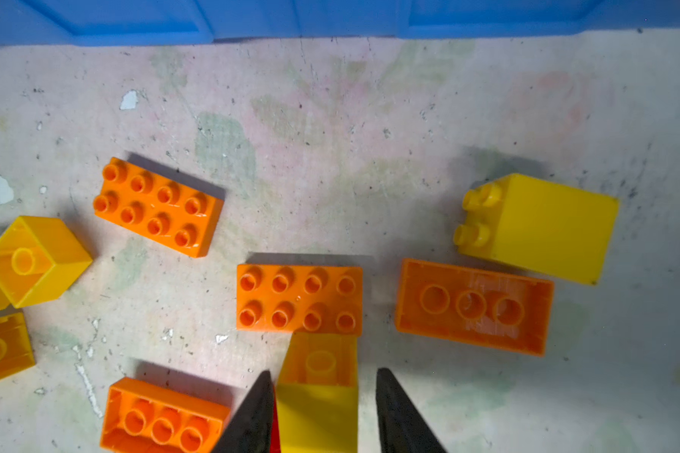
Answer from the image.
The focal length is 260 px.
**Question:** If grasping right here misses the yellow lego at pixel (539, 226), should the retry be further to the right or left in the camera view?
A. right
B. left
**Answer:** A

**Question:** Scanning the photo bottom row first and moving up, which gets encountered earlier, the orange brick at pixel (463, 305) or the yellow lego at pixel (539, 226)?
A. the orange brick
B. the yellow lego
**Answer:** A

